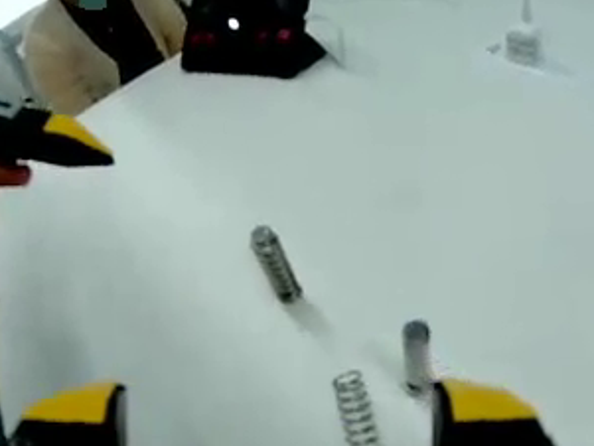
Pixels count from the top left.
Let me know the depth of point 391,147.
0.330m.
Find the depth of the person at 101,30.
0.786m.
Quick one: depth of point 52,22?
0.724m.
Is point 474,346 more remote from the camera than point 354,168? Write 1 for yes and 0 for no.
0
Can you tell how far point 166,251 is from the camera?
0.314m.
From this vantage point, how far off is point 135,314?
0.276m.
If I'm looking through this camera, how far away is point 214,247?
0.304m.
